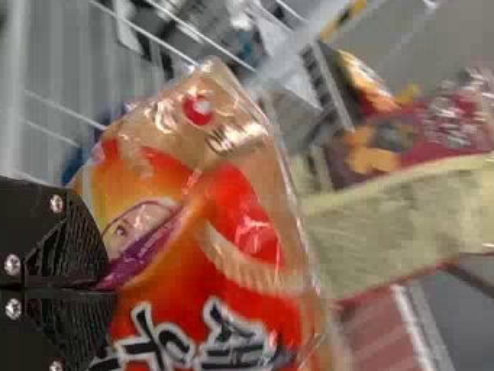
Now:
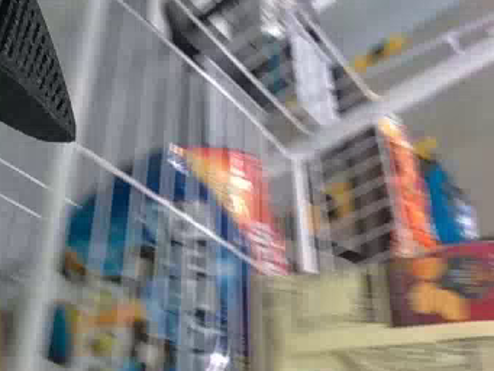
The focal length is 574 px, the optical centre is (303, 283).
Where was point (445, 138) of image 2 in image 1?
[427, 80]
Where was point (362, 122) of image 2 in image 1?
[300, 44]
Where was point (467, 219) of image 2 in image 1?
hidden
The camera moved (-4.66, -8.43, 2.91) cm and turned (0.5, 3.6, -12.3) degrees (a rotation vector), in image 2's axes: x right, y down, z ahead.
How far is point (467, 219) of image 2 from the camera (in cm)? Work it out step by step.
Same point in image 1: hidden, so can't triangulate
Depth ≈ 183.8 cm
